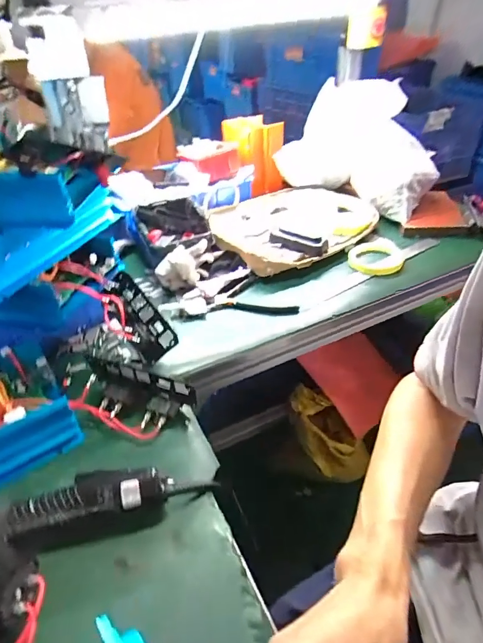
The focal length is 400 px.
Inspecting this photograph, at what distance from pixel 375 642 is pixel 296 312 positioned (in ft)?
1.448

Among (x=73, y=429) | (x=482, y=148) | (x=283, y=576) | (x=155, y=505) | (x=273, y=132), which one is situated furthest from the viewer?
(x=482, y=148)

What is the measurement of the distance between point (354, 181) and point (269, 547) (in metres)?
0.989

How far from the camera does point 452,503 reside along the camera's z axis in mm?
460

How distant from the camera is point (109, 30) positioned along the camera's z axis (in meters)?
0.643

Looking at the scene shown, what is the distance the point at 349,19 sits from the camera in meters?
0.787

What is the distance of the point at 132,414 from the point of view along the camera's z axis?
47.7cm

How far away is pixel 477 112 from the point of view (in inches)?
59.93

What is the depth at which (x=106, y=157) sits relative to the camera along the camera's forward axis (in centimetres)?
46.4

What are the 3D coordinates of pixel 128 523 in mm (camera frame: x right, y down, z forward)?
(-105, 188, 377)

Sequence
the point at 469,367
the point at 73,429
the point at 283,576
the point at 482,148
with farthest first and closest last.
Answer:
the point at 482,148 > the point at 283,576 > the point at 73,429 > the point at 469,367

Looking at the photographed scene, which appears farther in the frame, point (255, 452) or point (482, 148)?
point (482, 148)

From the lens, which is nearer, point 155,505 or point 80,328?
point 155,505

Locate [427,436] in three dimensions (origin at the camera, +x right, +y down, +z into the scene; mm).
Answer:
(160, 99, 348)

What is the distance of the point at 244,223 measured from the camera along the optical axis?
80.4 centimetres

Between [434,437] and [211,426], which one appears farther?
[211,426]

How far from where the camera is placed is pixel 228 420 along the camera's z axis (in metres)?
1.178

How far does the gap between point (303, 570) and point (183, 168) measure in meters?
1.080

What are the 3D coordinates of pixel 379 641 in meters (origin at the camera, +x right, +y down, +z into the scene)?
(0.079, 0.184, 0.233)

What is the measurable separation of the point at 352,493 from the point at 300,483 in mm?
148

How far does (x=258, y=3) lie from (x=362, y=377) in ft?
2.936

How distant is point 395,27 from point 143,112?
154.3 cm

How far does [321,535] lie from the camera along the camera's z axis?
1.143 meters
